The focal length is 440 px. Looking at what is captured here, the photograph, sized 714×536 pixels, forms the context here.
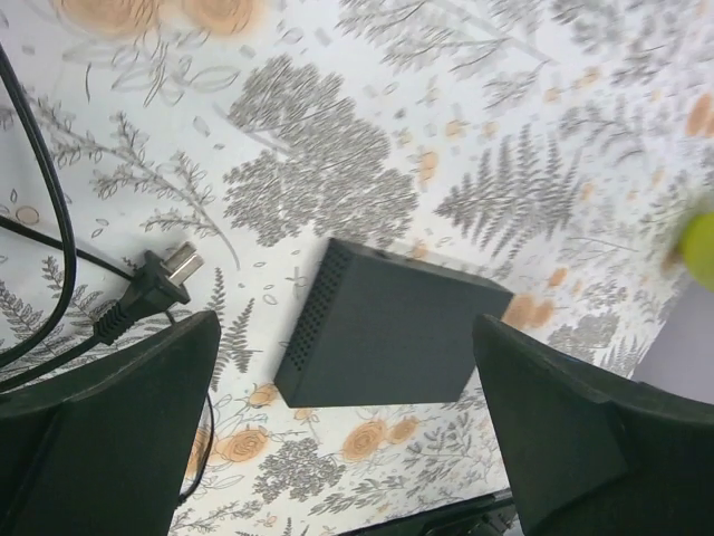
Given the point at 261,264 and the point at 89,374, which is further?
the point at 261,264

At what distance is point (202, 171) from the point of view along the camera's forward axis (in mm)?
197

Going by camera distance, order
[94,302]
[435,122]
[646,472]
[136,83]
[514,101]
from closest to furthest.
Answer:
1. [646,472]
2. [136,83]
3. [94,302]
4. [435,122]
5. [514,101]

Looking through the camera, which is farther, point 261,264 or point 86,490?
point 261,264

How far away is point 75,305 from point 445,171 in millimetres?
213

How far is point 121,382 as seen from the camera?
8.8cm

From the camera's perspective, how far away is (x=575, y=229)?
38.0 centimetres

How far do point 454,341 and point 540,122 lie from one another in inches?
6.40

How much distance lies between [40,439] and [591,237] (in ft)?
1.430

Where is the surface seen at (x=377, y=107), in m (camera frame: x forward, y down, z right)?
(0.229, -0.086, 0.015)

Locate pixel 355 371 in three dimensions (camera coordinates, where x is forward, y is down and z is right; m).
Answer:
(0.268, 0.061, 0.004)

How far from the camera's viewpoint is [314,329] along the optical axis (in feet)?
0.809

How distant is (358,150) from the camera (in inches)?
9.20

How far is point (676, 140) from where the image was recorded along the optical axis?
40.8 centimetres

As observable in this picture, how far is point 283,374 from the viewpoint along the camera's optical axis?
0.862 feet

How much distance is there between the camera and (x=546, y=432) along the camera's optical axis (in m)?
0.095

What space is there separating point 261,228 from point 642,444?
188 millimetres

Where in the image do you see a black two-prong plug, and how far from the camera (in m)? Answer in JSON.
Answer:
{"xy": [167, 279], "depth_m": 0.193}
